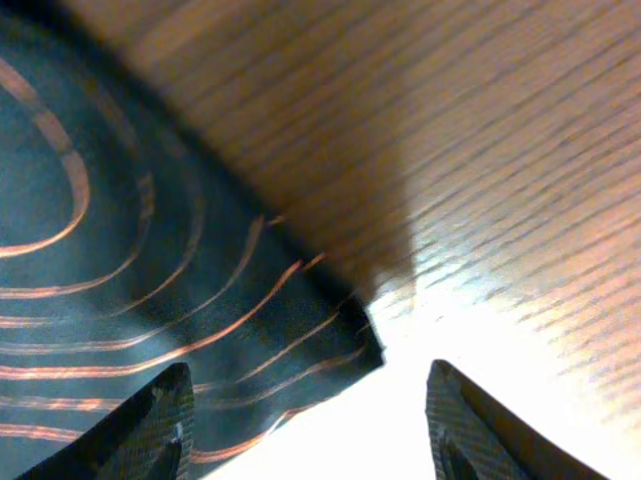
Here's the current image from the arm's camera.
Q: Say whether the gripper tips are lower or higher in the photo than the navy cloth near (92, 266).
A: lower
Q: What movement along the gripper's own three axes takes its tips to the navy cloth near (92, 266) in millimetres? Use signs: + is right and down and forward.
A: -49, -24, +15
